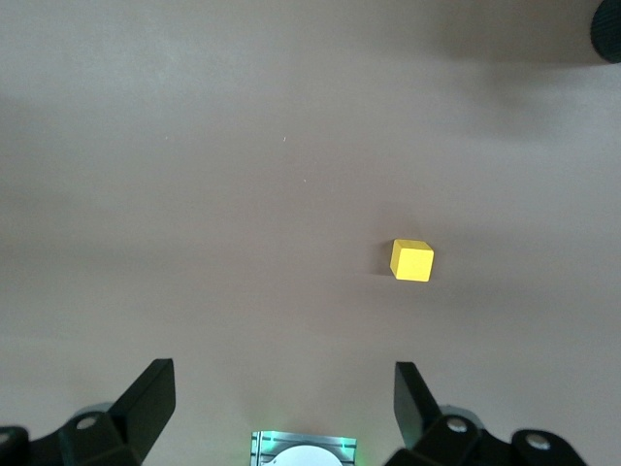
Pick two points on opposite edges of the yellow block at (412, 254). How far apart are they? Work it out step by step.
Physical size ≈ 5.9 cm
Edge pixels: (409, 279), (414, 241)
Size in pixels = sqrt((414 - 409)^2 + (279 - 241)^2) = 38 px
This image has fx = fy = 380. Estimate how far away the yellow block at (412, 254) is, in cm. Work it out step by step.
Depth = focal length * physical size / size in pixels = 380 * 5.9 / 38 = 59.0 cm
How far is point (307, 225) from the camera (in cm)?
58.8
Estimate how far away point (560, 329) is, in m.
0.63
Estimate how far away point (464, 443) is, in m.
0.10
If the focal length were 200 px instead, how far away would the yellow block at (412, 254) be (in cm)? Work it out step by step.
Depth = focal length * physical size / size in pixels = 200 * 5.9 / 38 = 31.1 cm
